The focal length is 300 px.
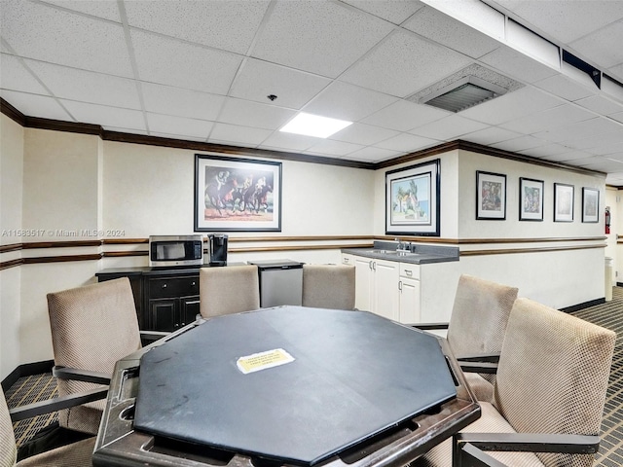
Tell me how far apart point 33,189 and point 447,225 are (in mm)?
4684

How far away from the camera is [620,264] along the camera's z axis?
23.9 ft

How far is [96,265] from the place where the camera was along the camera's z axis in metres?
3.31

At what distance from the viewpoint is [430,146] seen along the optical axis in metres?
4.09

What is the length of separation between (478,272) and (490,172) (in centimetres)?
138

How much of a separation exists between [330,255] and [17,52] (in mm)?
4000

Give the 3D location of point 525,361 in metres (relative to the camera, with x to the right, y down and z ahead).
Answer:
(0.93, 0.56, 1.32)

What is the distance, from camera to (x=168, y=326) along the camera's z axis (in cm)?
330

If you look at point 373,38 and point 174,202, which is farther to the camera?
point 174,202

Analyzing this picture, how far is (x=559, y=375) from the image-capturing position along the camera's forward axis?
3.71 ft

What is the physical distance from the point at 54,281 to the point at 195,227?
59.8 inches

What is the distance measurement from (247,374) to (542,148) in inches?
190

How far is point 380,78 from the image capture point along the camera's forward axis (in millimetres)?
2223

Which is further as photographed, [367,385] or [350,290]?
[350,290]

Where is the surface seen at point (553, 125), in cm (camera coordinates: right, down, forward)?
(258, -115, 323)

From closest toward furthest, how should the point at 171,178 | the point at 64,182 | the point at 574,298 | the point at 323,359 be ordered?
the point at 323,359
the point at 64,182
the point at 171,178
the point at 574,298

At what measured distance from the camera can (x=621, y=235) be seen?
723cm

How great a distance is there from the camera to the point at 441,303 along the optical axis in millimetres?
3730

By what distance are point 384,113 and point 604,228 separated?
251 inches

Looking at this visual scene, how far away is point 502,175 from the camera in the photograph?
428cm

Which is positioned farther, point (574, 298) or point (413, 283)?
point (574, 298)

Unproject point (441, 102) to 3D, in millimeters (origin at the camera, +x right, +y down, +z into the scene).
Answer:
(1145, -1154, 2666)

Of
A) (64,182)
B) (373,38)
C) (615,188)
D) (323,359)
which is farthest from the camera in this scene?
(615,188)
